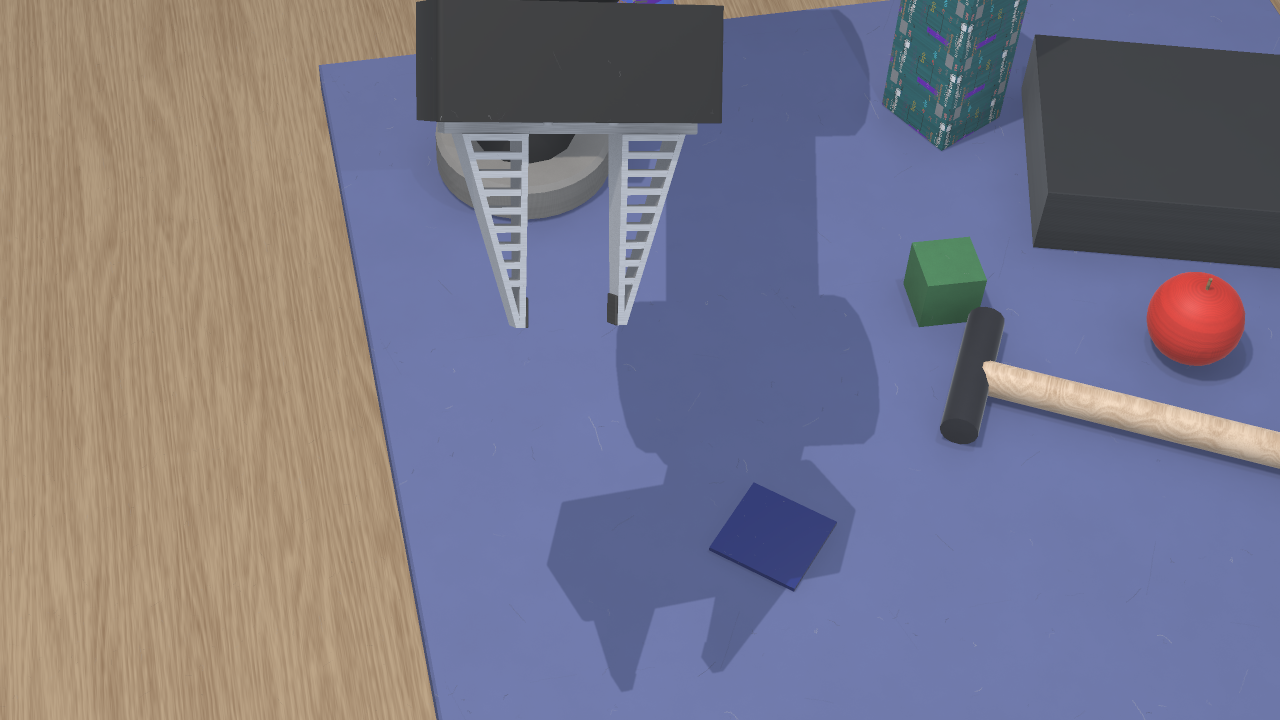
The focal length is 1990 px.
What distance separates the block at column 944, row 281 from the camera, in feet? 4.7 feet.
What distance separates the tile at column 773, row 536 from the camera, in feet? 4.4 feet.
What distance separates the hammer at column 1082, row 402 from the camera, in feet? 4.6 feet.
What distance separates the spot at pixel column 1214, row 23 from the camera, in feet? 5.6 feet.
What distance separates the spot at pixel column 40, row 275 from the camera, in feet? 7.9 feet.
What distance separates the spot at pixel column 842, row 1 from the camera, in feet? 9.3 feet.
